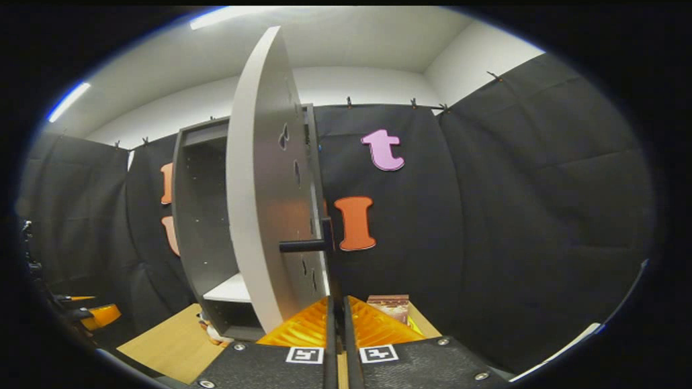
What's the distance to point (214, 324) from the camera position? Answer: 44.2 cm
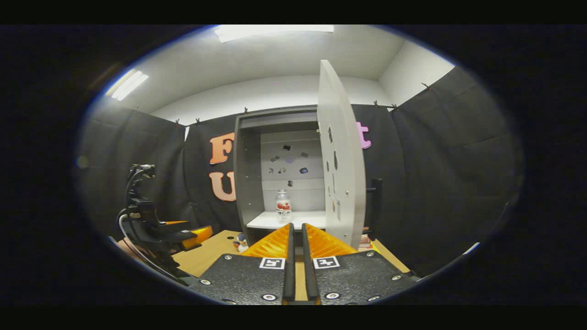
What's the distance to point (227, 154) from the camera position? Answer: 105.9 cm
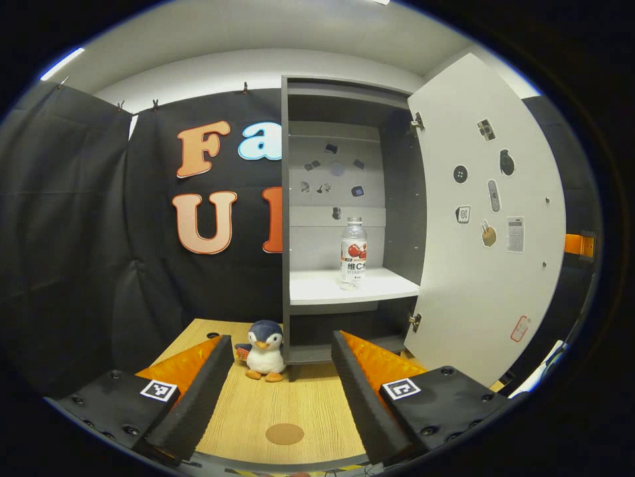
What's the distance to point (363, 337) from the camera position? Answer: 59.8 cm
